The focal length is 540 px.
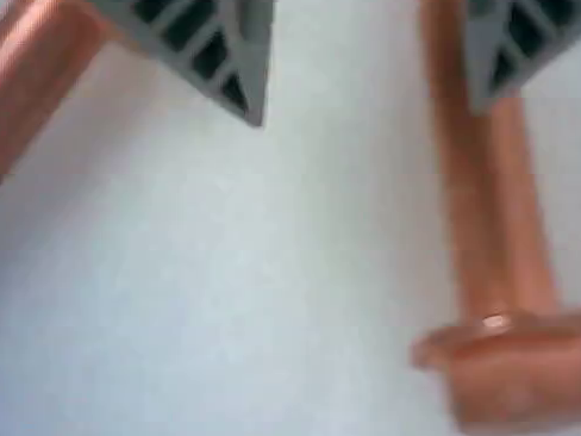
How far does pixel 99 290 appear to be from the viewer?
0.151 m

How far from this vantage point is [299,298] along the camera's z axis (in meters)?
0.152

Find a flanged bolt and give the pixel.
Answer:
(497, 272)

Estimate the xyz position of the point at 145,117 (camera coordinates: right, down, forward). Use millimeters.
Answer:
(-38, -26, 140)

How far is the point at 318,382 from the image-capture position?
158 millimetres

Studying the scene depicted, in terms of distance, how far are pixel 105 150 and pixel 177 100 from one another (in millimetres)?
24

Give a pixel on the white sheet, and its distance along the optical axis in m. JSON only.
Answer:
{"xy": [260, 343], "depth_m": 0.155}

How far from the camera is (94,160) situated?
5.60 inches

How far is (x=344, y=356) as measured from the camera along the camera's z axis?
15.6cm

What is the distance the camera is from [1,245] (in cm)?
14.8

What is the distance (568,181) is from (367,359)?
0.240 feet

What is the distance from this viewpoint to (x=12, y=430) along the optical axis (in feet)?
0.524

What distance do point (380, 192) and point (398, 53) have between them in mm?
36

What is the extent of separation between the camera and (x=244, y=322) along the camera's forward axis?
0.153 meters

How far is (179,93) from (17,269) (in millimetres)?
67

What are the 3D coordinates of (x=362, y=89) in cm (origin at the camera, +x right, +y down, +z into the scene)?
(1.9, -3.3, 13.9)
